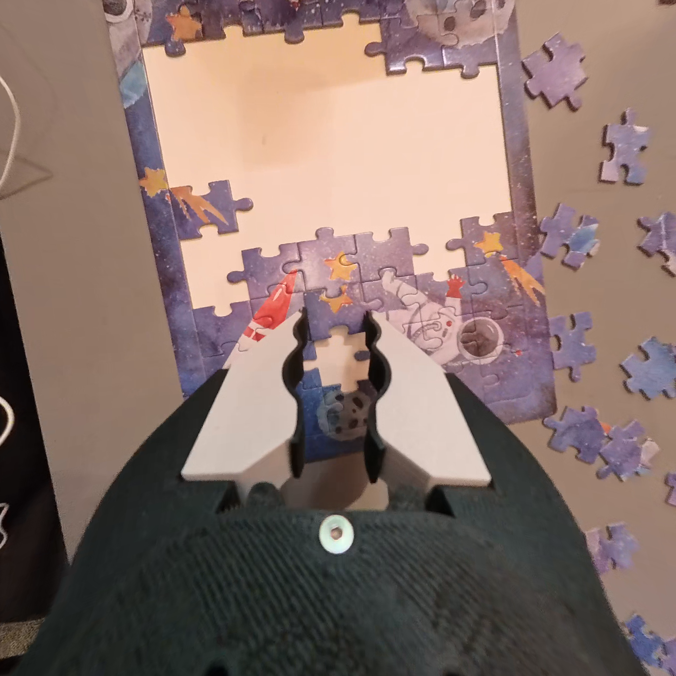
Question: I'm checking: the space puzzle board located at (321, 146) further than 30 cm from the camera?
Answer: no

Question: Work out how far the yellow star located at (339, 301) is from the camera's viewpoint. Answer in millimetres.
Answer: 161 mm

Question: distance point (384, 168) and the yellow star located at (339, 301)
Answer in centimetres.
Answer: 7.8 cm

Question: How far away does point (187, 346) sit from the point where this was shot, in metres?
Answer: 0.156 m

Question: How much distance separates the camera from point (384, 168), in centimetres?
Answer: 15.8 cm

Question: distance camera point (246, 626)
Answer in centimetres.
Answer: 4.0 cm

